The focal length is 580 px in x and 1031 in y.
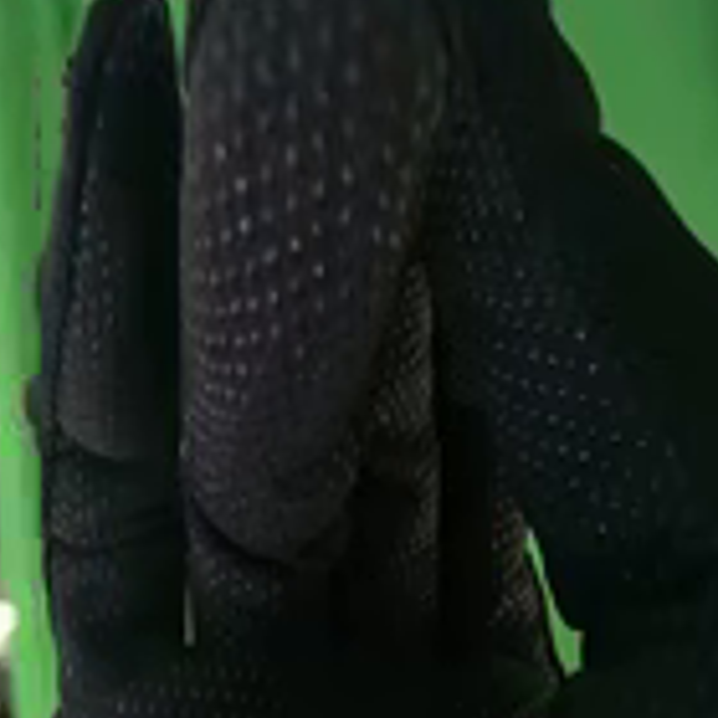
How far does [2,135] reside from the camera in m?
1.089

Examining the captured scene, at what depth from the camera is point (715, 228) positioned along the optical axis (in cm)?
112.4

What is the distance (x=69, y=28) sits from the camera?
3.692 feet

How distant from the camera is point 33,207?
1.143 metres
